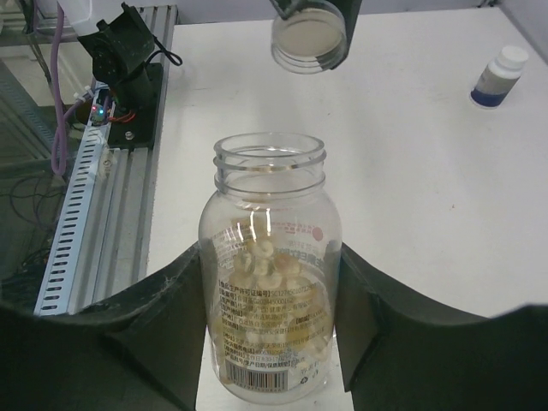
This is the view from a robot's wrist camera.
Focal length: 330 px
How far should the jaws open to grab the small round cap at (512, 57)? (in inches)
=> 1.5 in
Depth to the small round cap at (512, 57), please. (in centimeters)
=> 48.7 cm
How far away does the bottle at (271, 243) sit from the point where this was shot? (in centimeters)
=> 10.2 cm
